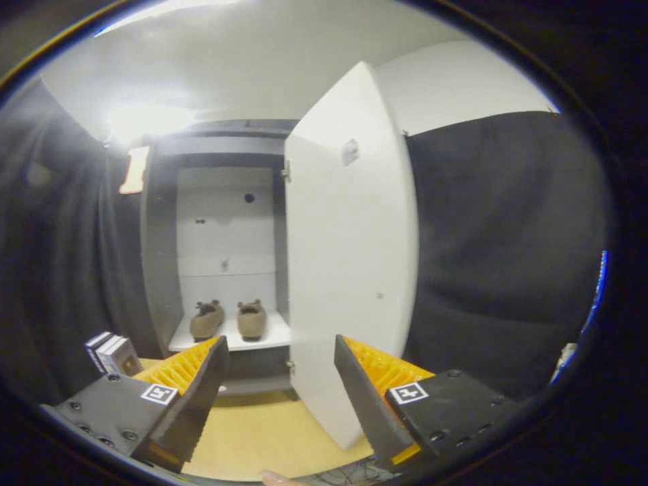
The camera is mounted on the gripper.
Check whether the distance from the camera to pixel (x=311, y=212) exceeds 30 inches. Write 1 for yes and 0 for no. 0
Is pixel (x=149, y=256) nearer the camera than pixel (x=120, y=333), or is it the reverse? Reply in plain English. Pixel (x=149, y=256) sits closer.
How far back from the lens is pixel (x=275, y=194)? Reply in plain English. The camera is 30.1 inches from pixel (x=275, y=194).
